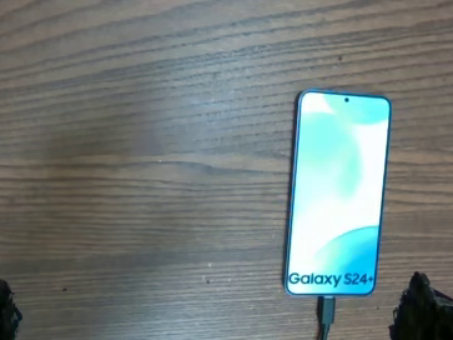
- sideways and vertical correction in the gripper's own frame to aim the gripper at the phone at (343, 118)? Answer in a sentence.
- It's 10.0 centimeters right and 3.4 centimeters down.
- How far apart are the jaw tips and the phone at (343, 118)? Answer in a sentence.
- The phone sits 24.5 centimeters from the gripper's fingertips.
